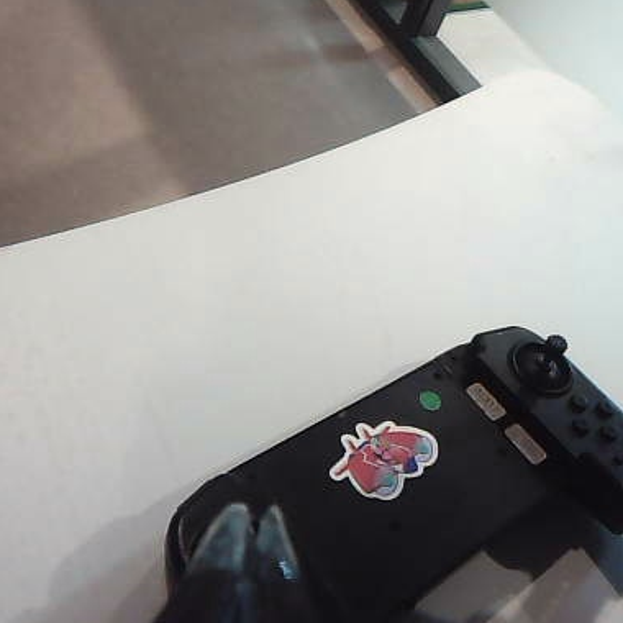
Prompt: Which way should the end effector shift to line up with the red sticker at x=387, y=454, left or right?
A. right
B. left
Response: A. right

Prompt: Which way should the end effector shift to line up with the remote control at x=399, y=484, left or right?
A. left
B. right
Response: B. right

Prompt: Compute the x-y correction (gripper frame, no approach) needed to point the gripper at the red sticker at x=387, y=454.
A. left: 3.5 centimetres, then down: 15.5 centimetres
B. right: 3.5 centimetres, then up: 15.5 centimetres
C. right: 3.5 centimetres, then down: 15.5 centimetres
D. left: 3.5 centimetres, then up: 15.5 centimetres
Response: C. right: 3.5 centimetres, then down: 15.5 centimetres

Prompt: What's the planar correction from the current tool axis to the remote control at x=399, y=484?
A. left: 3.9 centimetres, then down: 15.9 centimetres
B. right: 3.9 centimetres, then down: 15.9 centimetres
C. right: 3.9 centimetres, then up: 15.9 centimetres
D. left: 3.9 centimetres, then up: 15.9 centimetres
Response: B. right: 3.9 centimetres, then down: 15.9 centimetres

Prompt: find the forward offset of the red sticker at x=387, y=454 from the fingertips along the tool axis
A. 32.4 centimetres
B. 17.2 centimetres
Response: B. 17.2 centimetres

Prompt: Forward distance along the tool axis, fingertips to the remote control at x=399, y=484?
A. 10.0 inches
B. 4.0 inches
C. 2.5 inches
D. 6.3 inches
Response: D. 6.3 inches

